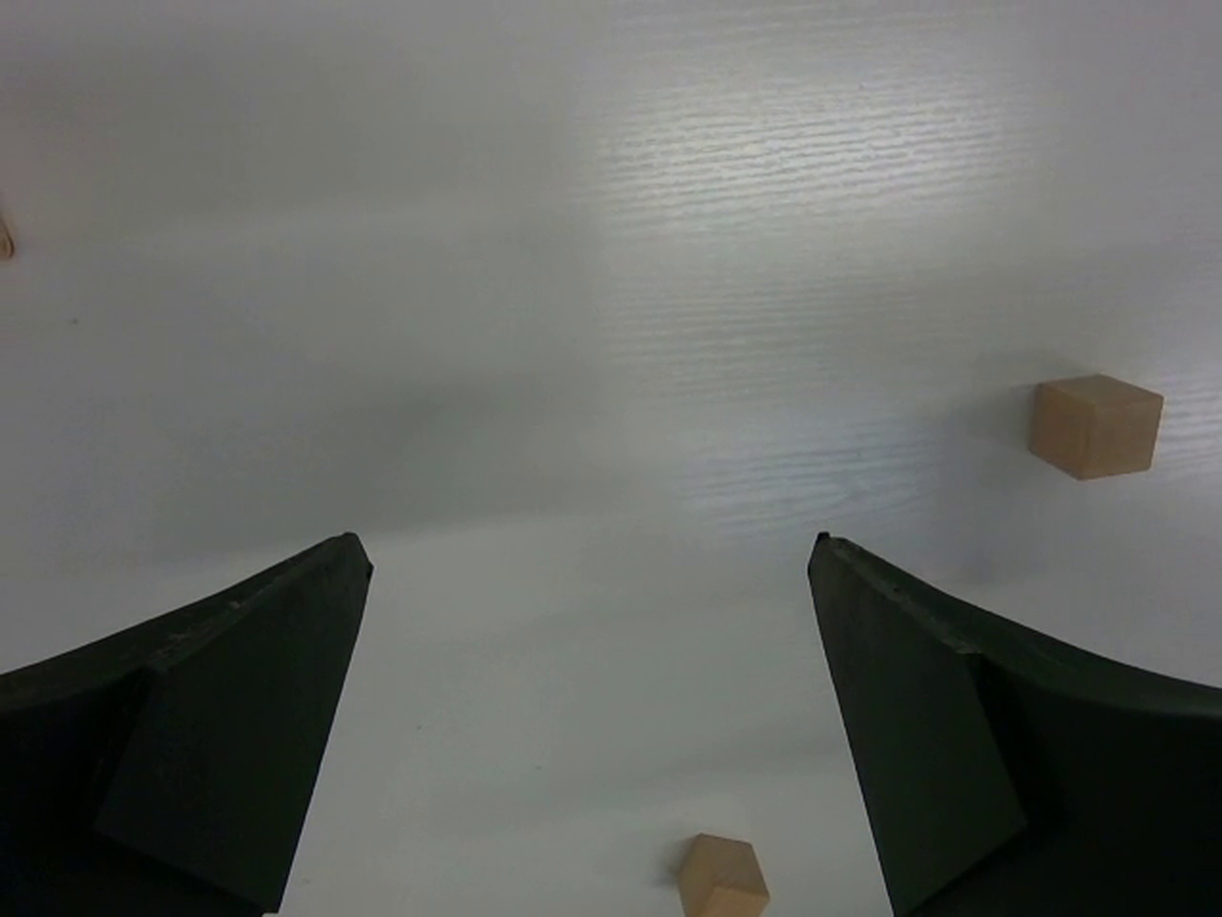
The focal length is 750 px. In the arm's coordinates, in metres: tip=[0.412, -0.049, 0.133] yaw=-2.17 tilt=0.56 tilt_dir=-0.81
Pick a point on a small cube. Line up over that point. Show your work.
Small cube: at (1093, 421)
Spot straight below the gripper: (550, 401)
Error right in the picture ≈ 0.194 m
Error up in the picture ≈ -0.007 m
Picture right, in the arm's axes = (cos(yaw), sin(yaw)) = (cos(-2.17), sin(-2.17)) = (-0.564, -0.826)
Picture up, in the arm's axes = (-sin(yaw), cos(yaw)) = (0.826, -0.564)
Move = error right × picture right + error up × picture up = 0.194 × (-0.564, -0.826) + (-0.007) × (0.826, -0.564) = (-0.115, -0.156) m
Target = tip + move = (0.412, -0.049) + (-0.115, -0.156) = (0.297, -0.205) m
Distance to move = √((-0.115)² + (-0.156)²) = 0.194 m
Lined up already (within 0.02 m)? 0.194 ≥ 0.02, so no
